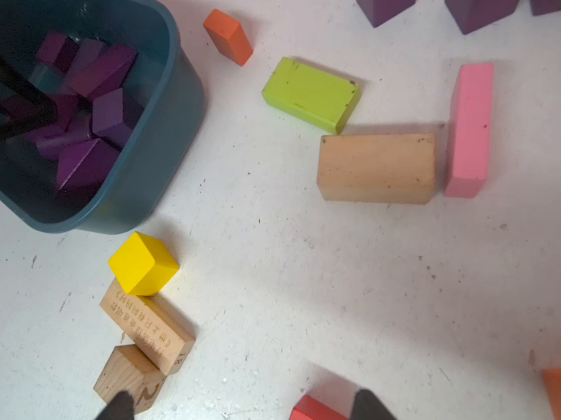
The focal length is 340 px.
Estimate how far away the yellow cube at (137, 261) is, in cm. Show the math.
Real size ≈ 4.0 cm
Edges: (121, 246), (163, 285)
Apparent size = sqrt((163 - 121)^2 + (285 - 246)^2) = 57 px
Distance from the camera = focal length * real size / apparent size = 340 * 4.0 / 57 = 23.9 cm
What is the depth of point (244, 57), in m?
0.270
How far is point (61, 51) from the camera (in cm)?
32.3
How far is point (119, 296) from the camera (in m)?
0.249
